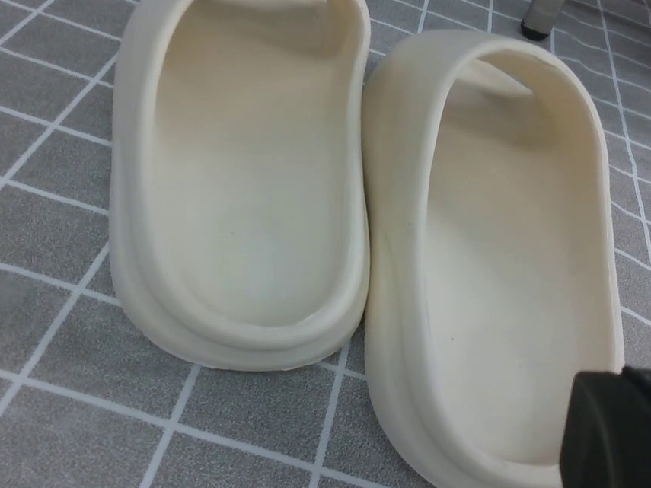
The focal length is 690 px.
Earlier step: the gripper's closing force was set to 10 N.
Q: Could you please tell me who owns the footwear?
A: I can't tell from the photo.
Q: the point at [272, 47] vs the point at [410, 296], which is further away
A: the point at [272, 47]
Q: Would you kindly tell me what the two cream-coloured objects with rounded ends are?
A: They are a pair of slip-on shoes.
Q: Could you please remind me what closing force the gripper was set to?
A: The gripper's closing force was set to 10 N.
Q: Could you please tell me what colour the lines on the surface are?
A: The lines on the surface are white.
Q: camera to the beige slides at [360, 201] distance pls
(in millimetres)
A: approximately 268 mm
